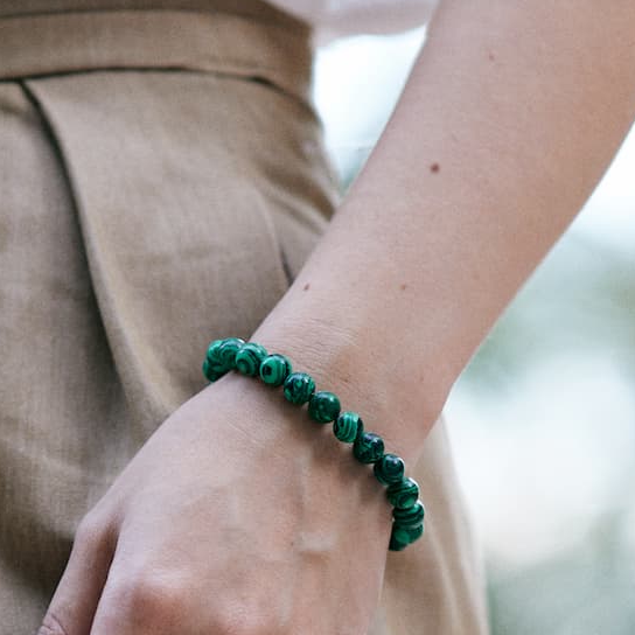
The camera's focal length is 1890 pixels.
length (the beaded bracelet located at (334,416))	6.3 cm
